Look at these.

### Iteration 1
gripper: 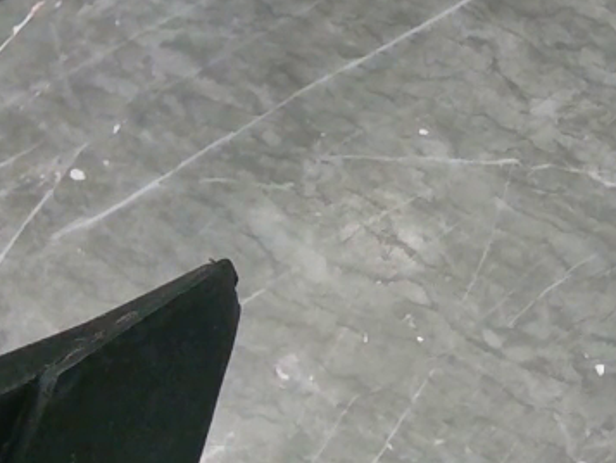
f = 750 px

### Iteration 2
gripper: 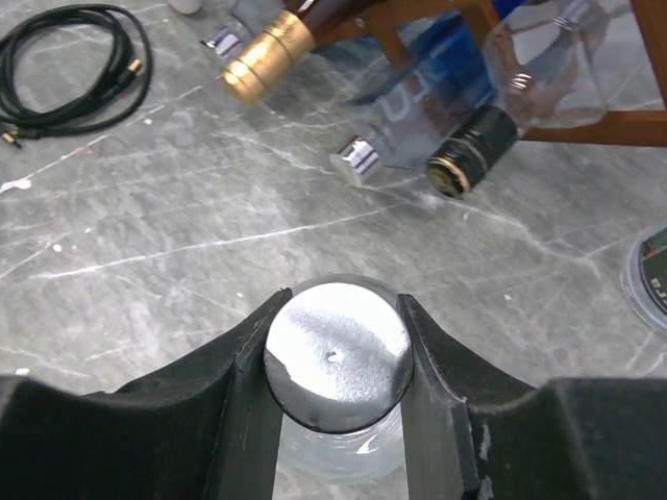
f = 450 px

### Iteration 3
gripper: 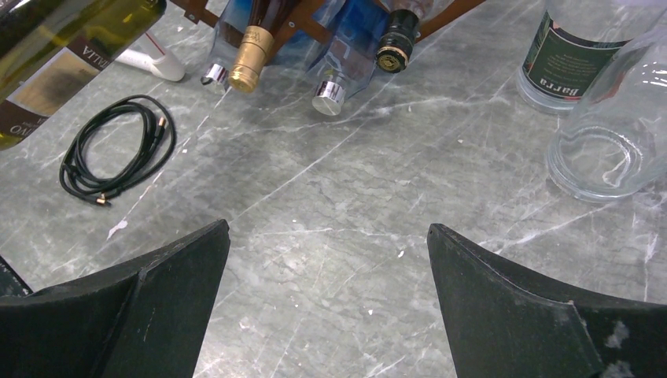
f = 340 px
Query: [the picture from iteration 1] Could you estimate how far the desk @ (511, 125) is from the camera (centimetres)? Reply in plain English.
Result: I'd estimate 34 cm.
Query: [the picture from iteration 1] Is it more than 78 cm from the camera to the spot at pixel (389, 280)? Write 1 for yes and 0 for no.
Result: 0
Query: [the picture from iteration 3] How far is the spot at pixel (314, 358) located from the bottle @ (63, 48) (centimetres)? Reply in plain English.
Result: Straight line: 35 cm.
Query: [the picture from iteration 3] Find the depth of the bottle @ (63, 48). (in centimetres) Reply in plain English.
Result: 27 cm.
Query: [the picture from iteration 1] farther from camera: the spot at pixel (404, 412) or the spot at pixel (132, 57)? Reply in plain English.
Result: It's the spot at pixel (132, 57).
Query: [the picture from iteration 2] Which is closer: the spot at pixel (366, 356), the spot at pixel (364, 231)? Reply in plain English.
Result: The spot at pixel (366, 356) sits closer.
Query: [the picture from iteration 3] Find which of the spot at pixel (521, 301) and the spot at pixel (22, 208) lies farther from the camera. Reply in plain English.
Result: The spot at pixel (22, 208) lies farther out.
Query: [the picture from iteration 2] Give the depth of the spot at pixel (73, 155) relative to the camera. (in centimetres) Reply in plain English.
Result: 44 cm.
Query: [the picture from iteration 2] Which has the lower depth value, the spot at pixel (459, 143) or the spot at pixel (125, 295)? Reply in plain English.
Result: The spot at pixel (459, 143), by the look of it.
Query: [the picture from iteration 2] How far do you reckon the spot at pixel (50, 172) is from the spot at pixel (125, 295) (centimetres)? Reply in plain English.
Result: The distance is about 15 cm.
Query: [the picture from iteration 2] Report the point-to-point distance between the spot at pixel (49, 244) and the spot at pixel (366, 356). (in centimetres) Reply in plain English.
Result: 41 cm
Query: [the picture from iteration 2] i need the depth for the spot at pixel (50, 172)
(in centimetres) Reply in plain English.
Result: 44 cm.
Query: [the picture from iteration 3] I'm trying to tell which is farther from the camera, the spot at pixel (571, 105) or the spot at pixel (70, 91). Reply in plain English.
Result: The spot at pixel (571, 105).
